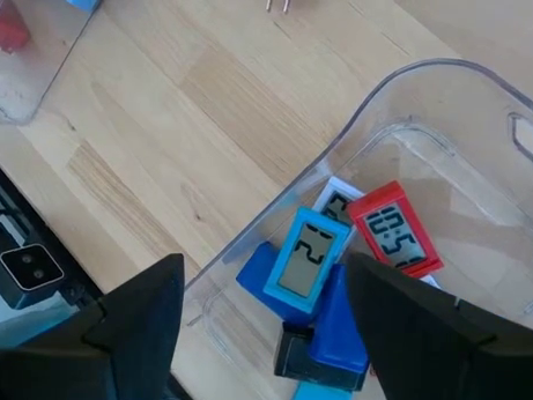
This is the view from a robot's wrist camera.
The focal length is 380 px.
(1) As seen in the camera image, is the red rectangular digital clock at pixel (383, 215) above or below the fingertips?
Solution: Above.
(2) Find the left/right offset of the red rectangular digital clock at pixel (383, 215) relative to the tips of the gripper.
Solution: Right: 8.0 centimetres.
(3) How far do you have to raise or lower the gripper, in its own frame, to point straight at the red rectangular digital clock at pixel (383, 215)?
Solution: Down: 3.0 centimetres.
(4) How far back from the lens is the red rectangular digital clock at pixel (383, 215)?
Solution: 22.9 centimetres.
